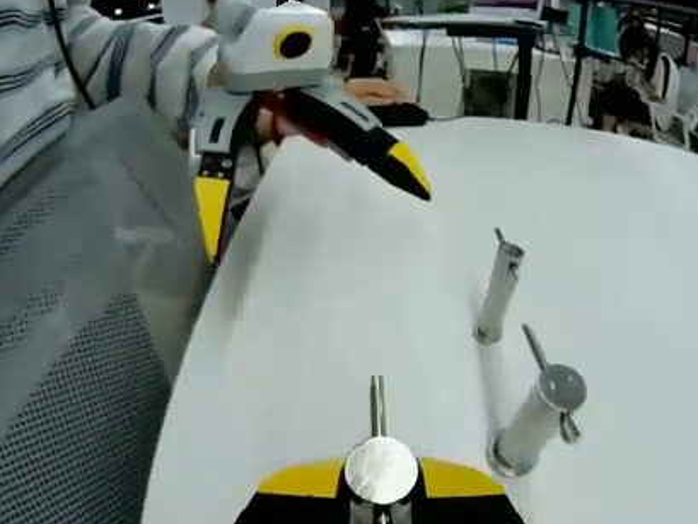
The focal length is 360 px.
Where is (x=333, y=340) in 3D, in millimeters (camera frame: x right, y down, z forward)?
(-9, 46, 210)

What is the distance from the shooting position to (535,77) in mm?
1613

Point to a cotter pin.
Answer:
[376, 396]

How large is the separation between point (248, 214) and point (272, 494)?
29.1 centimetres

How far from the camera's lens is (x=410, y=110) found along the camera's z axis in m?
0.486

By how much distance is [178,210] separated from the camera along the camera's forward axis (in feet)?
0.926

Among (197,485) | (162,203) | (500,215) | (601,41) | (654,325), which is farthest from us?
(601,41)

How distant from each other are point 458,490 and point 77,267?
0.797 ft

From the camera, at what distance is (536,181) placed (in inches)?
13.82

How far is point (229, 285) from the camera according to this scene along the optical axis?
0.258 meters

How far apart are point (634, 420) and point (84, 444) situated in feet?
1.047

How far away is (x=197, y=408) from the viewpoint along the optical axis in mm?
179

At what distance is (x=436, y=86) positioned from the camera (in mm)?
1781

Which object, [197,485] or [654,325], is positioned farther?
[654,325]

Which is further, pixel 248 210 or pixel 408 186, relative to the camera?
pixel 248 210

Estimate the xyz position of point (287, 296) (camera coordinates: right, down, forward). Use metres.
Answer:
(-0.042, 0.023, 0.243)

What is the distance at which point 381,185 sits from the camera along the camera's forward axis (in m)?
0.358

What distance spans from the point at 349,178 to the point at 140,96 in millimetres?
227
